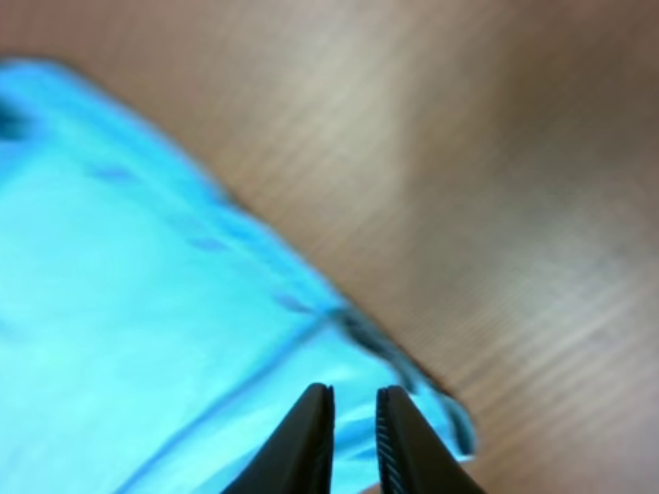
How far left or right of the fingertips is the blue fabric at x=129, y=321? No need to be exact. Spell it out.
Left thirteen centimetres
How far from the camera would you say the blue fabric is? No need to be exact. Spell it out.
Twenty-six centimetres
